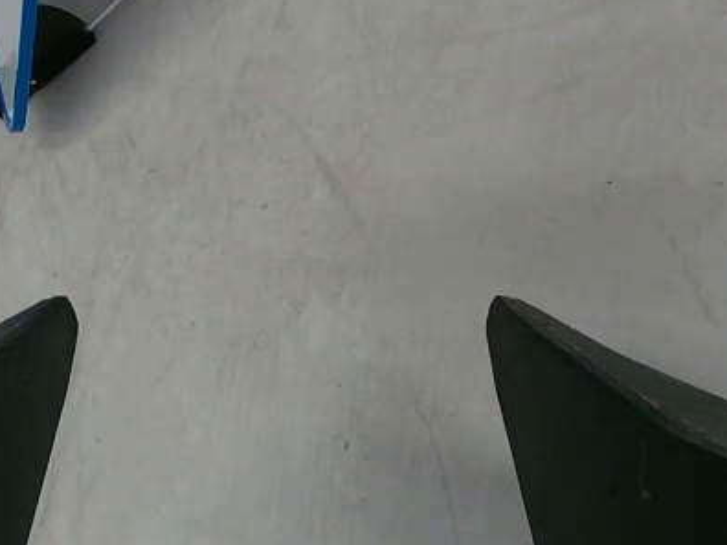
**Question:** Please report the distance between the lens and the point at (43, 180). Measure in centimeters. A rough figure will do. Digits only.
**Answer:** 34

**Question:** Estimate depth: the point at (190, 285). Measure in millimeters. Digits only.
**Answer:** 291

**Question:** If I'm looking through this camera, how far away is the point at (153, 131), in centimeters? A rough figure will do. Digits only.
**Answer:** 32

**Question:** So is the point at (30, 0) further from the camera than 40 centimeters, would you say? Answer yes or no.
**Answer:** no

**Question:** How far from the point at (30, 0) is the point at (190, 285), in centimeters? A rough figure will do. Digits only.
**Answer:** 13

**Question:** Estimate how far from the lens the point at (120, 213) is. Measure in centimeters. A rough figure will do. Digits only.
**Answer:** 32

